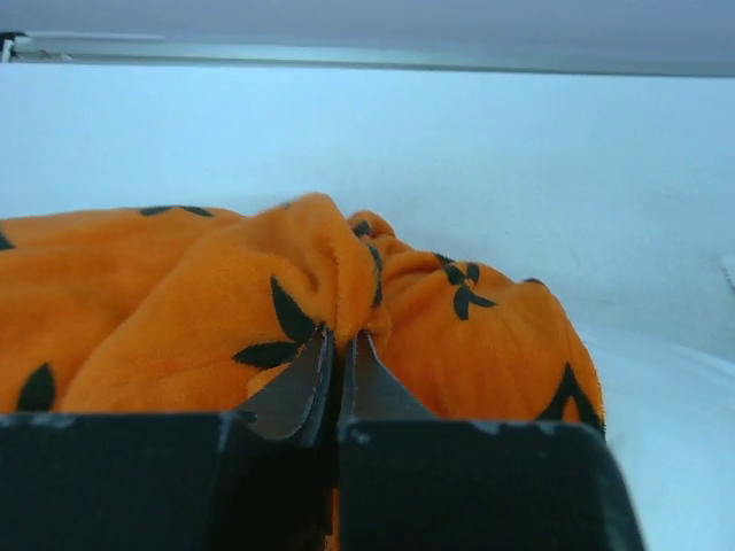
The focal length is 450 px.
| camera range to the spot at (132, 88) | 555 millimeters |
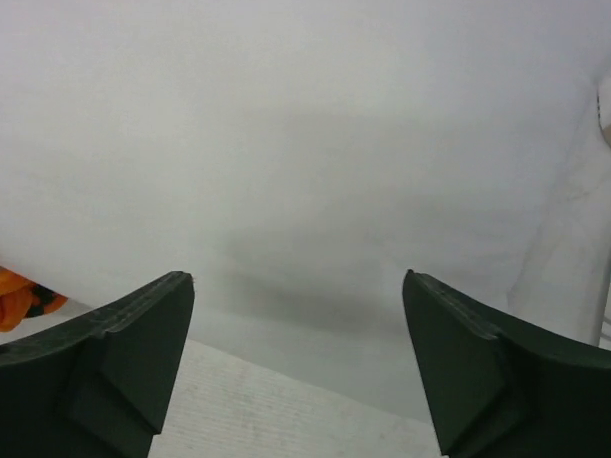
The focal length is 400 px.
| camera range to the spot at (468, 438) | 95 millimeters |
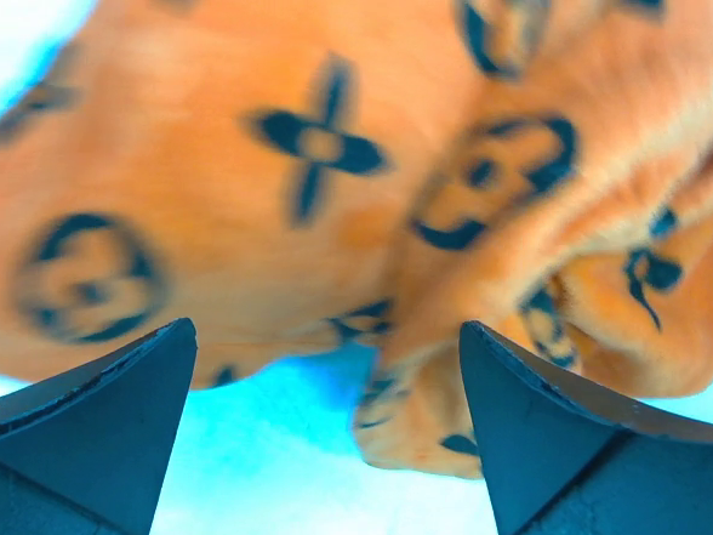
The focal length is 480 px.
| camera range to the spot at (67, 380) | 93 millimeters |
